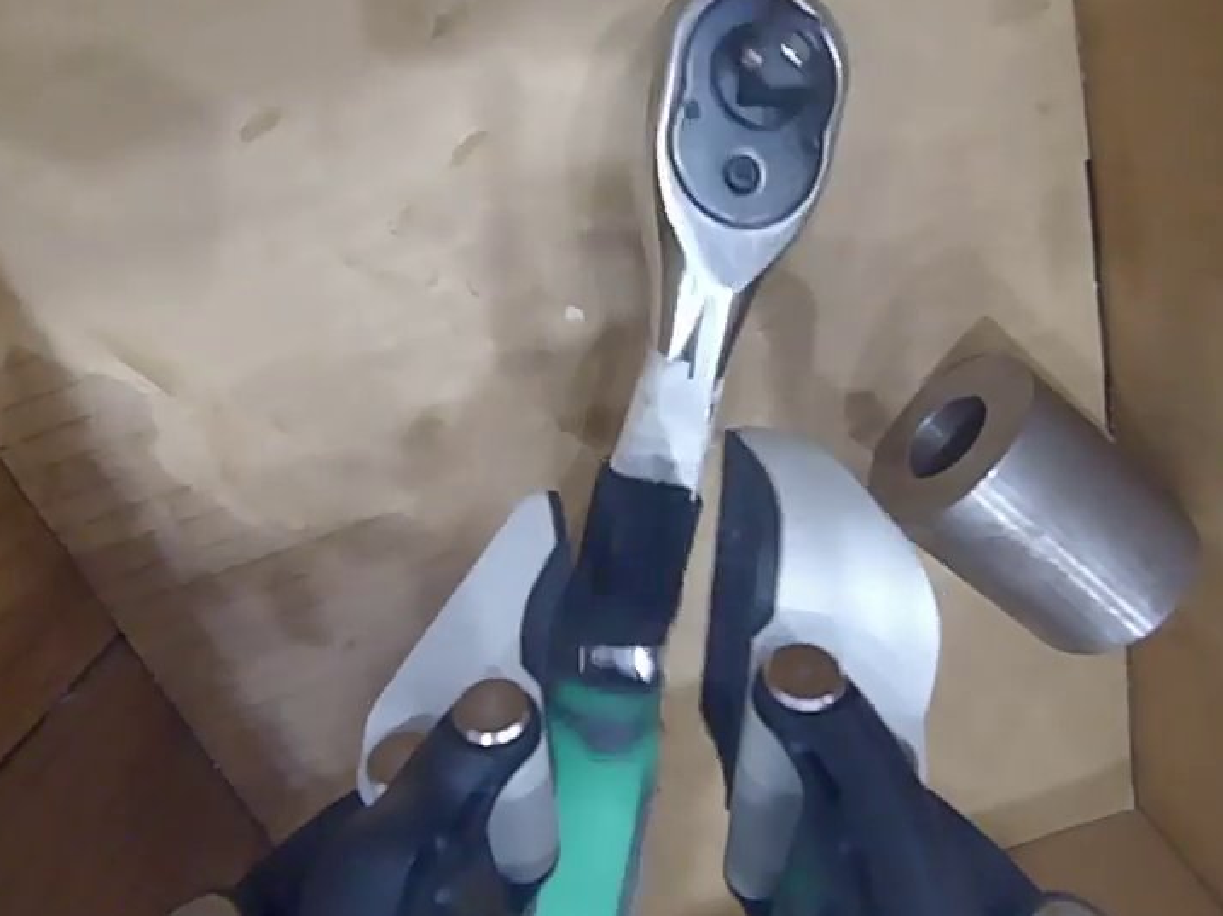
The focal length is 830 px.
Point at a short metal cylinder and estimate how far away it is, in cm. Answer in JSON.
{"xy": [1036, 517], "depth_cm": 14.9}
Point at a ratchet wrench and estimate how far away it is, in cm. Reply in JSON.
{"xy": [747, 121], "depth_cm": 12.3}
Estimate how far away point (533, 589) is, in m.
0.106
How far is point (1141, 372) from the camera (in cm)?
16.3
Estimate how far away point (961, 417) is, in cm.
16.6
